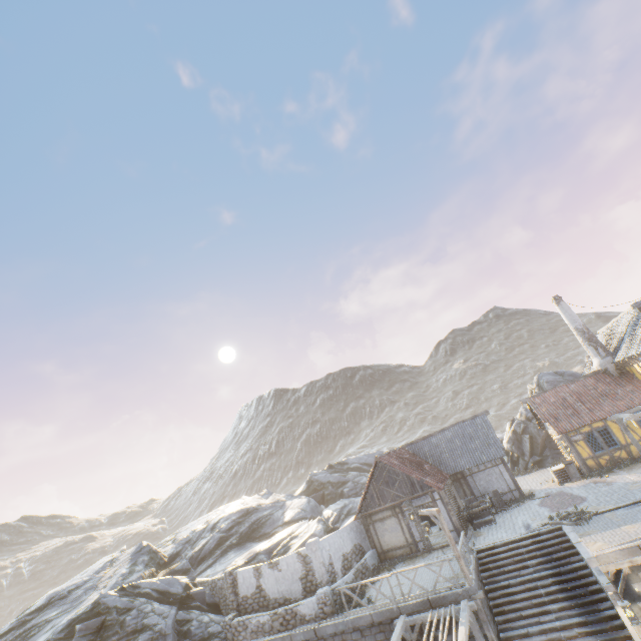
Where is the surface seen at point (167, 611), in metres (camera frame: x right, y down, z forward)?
(-8.63, 16.44, 18.11)

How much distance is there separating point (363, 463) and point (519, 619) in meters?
28.5

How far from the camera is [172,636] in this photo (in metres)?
17.1

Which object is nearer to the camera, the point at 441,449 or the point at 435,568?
the point at 435,568

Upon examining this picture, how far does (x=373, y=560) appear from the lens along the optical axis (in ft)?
65.8

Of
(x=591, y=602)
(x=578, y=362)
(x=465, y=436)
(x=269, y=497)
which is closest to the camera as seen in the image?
(x=591, y=602)

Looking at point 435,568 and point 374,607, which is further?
point 435,568

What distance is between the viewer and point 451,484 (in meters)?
23.5

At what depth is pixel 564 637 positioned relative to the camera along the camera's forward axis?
492 inches

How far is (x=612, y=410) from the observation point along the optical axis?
21719mm

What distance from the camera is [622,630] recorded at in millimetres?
11859

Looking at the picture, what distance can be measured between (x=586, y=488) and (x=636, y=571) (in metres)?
9.21

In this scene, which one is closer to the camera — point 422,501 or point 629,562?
point 629,562

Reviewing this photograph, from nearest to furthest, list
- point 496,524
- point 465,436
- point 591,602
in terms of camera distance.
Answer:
point 591,602 → point 496,524 → point 465,436

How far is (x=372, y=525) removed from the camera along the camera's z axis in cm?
2128

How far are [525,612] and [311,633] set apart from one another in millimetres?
9771

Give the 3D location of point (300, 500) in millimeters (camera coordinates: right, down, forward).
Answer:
(-2066, 19019, 33906)

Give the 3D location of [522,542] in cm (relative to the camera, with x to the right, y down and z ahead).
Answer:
(1016, 1117, 1614)

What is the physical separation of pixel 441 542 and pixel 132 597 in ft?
62.1

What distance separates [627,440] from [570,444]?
3159 mm

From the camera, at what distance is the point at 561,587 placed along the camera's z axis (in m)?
13.8

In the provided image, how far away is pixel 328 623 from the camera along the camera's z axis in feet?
50.7

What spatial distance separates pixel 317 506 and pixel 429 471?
16453 millimetres
